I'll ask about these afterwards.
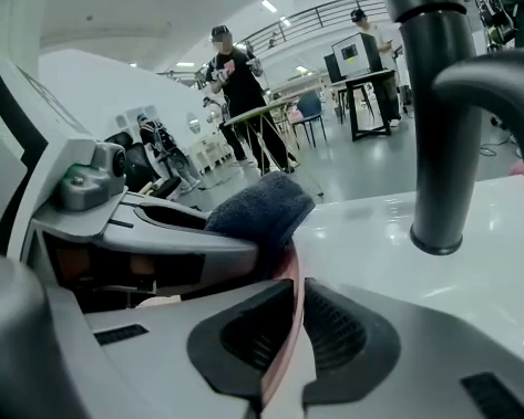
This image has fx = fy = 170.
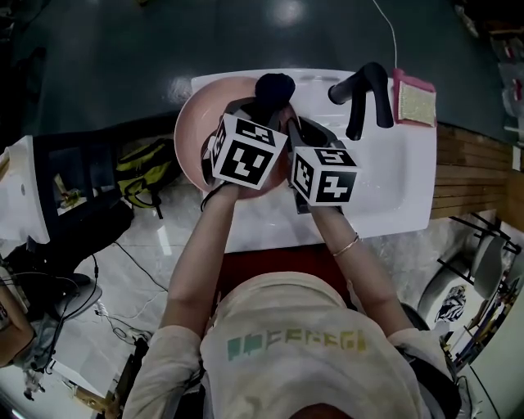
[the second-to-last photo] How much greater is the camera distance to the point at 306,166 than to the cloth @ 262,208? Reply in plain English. 155 cm more distance.
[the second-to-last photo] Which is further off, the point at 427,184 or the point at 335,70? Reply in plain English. The point at 335,70 is farther.
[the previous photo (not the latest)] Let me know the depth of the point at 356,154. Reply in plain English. 142 cm, roughly.
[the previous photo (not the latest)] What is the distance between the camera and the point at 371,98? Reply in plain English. It's roughly 236 cm from the lens.
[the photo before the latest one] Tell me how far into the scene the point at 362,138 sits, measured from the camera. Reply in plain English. I'd say 168 cm.
